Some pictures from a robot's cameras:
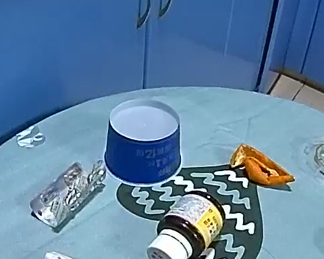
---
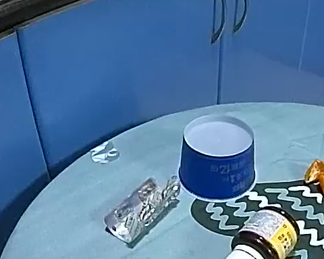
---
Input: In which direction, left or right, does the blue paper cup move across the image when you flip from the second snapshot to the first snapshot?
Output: left
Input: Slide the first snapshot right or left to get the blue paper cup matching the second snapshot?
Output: right
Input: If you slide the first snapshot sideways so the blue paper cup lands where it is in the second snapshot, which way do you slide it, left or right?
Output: right
